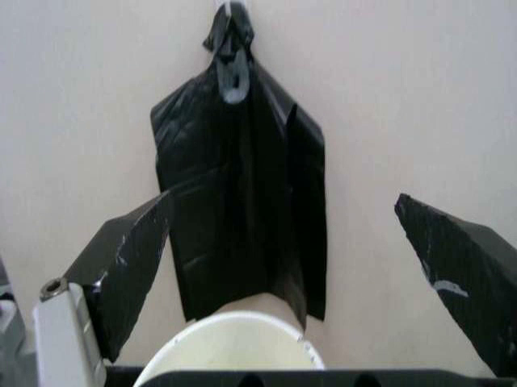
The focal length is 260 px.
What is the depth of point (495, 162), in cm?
44.1
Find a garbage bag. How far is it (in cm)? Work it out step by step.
Position in the image: (241, 151)
Opposite edges: (158, 176), (324, 158)
Size in the image = sqrt((324 - 158)^2 + (176 - 158)^2) = 167 px
Actual size ≈ 27.8 cm
Distance from the camera = focal length * actual size / size in the image = 260 * 27.8 / 167 = 43.3 cm
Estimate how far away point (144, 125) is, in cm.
49.2
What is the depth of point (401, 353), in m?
0.552
